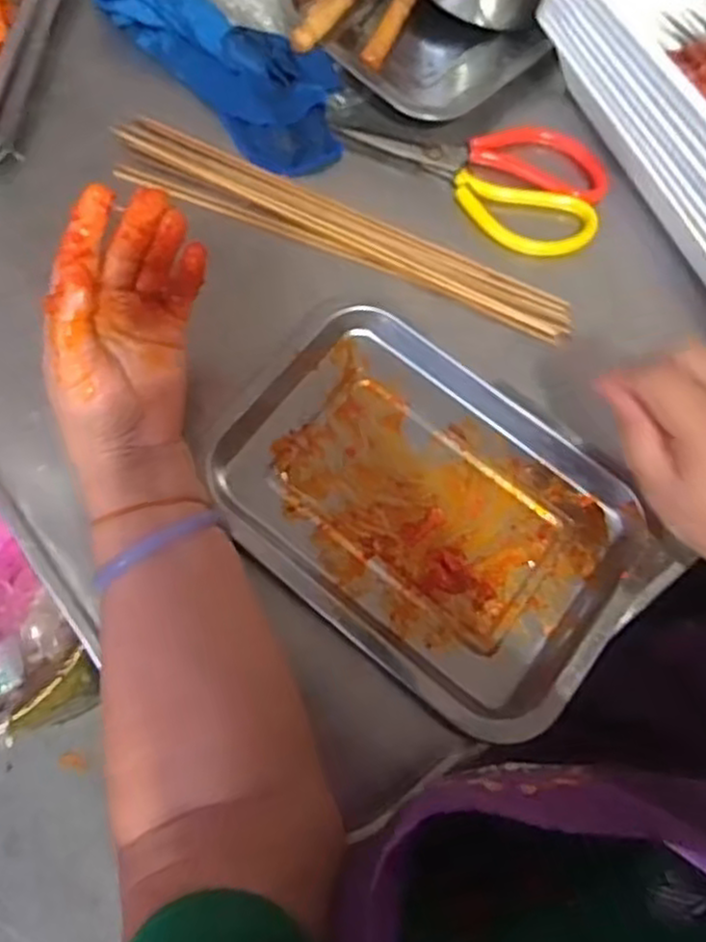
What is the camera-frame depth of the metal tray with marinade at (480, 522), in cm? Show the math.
Edge pixels: (265, 375), (597, 661)
Actual span across the view: about 26.5 cm
Span in the image = sqrt((597 - 265)^2 + (661 - 375)^2) = 438 px
Focal length: about 760 px
Depth = focal length * actual span / span in the image = 760 * 26.5 / 438 = 46.0 cm
